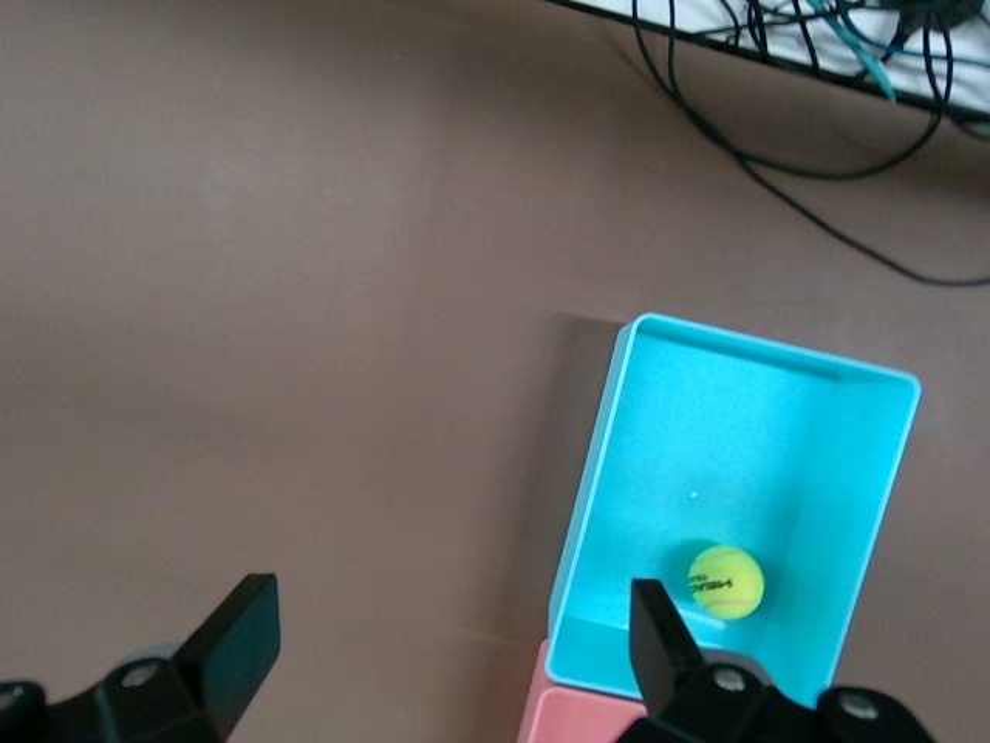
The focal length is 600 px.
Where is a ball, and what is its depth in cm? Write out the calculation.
Pixel: (724, 581)
Edge pixels: (689, 582), (764, 582)
Size in pixels = 764 - 689 = 75 px
Physical size ~ 6.7 cm
Depth = focal length * physical size / size in pixels = 600 * 6.7 / 75 = 53.6 cm
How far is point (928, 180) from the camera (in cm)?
56.1
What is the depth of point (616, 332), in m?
0.58
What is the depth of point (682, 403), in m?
0.58
